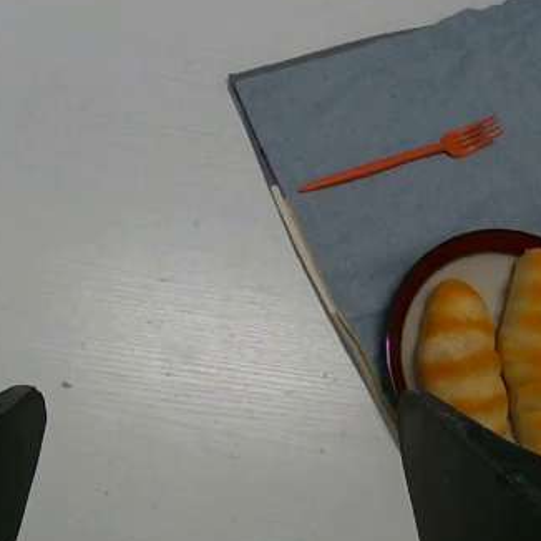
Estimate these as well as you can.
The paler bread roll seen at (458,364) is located 35 cm from the end effector's fingertips.
